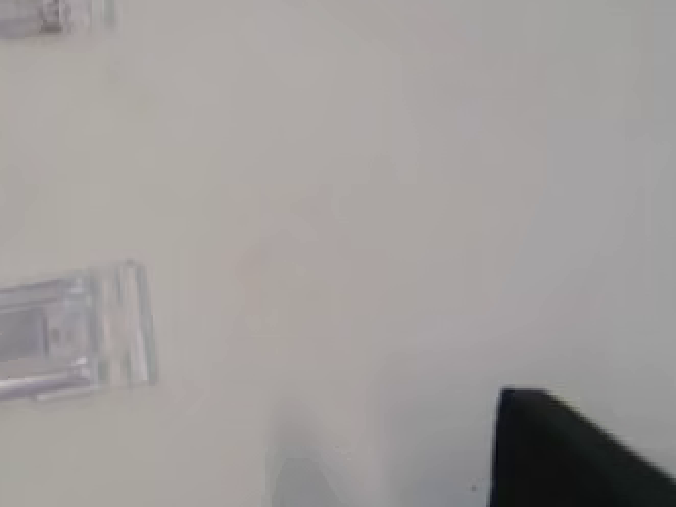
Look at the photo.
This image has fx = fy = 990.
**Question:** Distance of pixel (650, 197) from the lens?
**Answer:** 12.8in

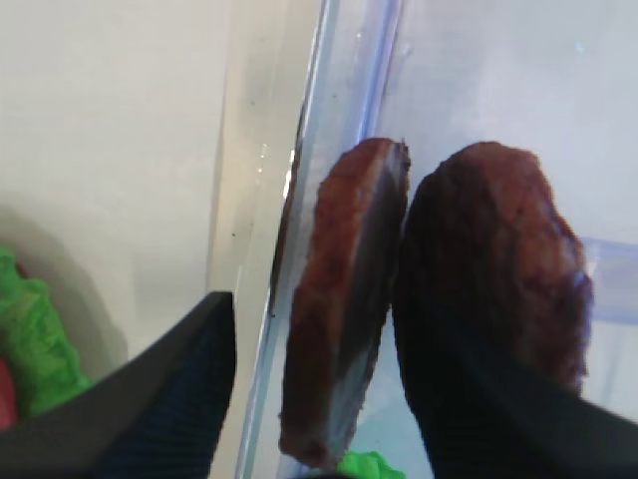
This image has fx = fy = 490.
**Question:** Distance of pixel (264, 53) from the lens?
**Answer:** 6.7in

